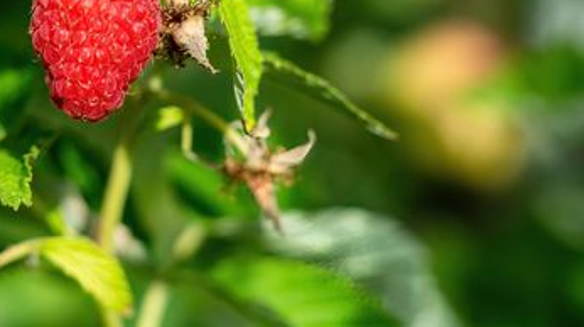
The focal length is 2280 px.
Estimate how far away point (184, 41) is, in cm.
32.1
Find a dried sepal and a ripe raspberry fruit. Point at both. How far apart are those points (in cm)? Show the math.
Dried sepal: at (265, 166), depth: about 34.2 cm
Ripe raspberry fruit: at (93, 34), depth: about 32.4 cm
Gap across the image: about 3.2 cm
Depth gap = 34.2 - 32.4 = 1.8 cm
Total distance = sqrt(gap across the image^2 + depth gap^2) = sqrt(3.2^2 + 1.8^2) = 3.7 cm
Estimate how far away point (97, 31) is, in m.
0.323
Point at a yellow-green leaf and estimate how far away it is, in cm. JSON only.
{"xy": [90, 270], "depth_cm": 33.8}
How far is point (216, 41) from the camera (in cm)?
33.6
